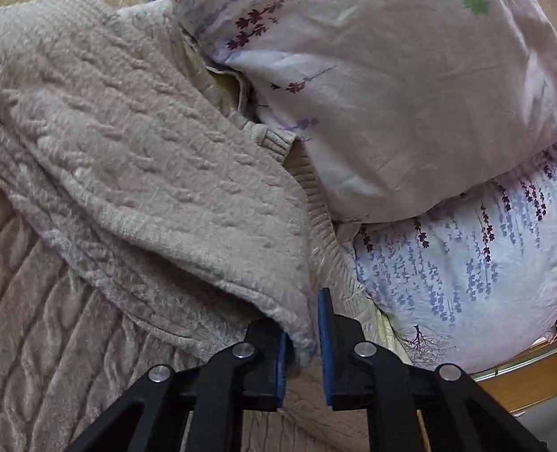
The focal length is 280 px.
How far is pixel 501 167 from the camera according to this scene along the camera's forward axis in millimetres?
207

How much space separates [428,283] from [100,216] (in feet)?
1.12

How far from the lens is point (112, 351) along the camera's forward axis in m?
0.08

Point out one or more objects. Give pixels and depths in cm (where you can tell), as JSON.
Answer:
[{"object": "beige cable-knit sweater", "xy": [139, 171]}, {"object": "lilac-printed pillow", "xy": [478, 278], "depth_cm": 27.4}]

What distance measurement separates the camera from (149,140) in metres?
0.10

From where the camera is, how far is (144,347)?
0.09 metres

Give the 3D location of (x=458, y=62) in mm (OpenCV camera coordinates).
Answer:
(123, -117, 136)

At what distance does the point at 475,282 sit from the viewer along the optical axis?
277 millimetres

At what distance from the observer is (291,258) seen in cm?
11.6

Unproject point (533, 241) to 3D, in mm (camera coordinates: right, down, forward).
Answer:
(331, 19, 243)

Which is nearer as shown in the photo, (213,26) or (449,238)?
(213,26)

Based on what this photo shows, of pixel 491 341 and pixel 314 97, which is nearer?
pixel 314 97

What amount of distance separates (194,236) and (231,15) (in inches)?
6.22

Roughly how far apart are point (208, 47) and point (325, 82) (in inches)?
3.80

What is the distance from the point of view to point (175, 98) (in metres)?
0.12

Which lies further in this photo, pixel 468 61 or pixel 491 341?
pixel 491 341

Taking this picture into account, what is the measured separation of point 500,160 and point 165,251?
0.924 ft

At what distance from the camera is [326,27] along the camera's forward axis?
0.456 ft
